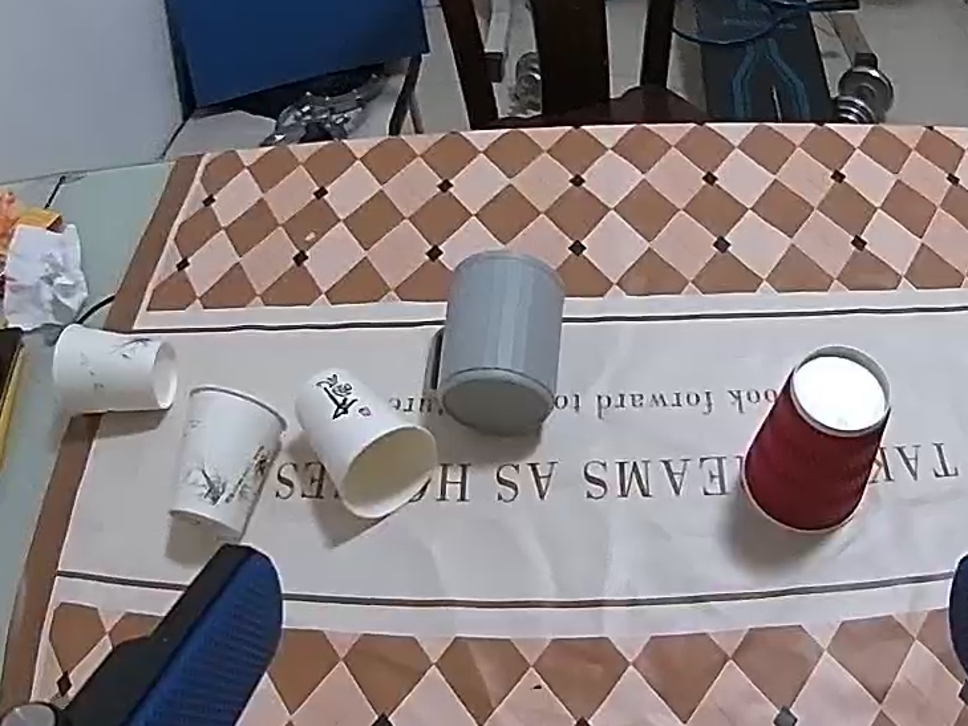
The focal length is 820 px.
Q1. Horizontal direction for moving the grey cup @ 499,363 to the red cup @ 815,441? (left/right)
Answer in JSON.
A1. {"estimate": "right"}

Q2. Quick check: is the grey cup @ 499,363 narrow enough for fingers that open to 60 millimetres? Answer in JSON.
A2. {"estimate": false}

